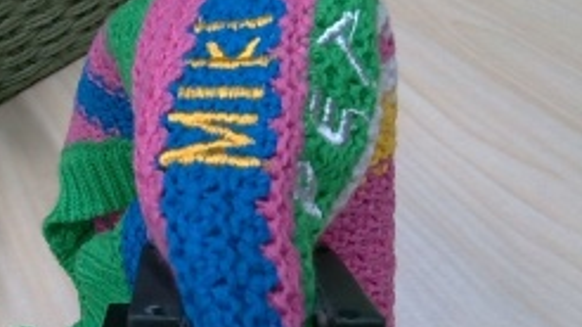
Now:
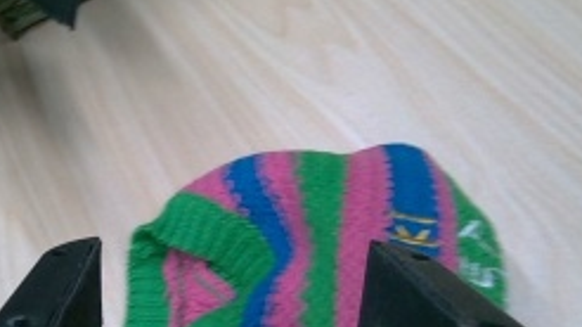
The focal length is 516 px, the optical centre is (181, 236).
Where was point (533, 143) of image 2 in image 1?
hidden
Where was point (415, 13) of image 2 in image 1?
hidden
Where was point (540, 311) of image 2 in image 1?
out of view
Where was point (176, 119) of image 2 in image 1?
hidden
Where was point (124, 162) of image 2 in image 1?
[24, 258]
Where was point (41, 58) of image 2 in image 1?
out of view
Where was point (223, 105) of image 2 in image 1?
hidden
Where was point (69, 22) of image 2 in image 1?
out of view
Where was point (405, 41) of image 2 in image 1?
hidden
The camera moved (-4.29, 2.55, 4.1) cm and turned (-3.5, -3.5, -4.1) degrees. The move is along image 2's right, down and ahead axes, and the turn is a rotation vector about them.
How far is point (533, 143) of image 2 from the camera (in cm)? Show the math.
Same point in image 1: hidden, so can't triangulate
Depth by eye ≈ 20.6 cm
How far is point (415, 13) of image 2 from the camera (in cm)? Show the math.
Same point in image 1: hidden, so can't triangulate
Depth by eye ≈ 25.1 cm
